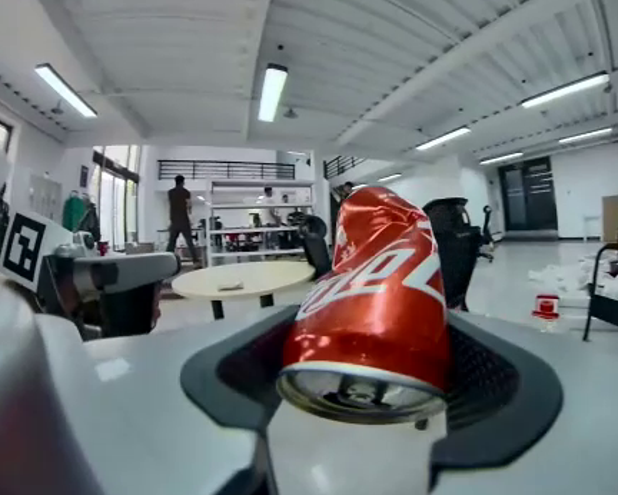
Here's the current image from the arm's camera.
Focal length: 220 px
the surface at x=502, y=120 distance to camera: 8 ft
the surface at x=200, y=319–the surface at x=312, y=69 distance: 11 ft
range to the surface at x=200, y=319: 9 ft
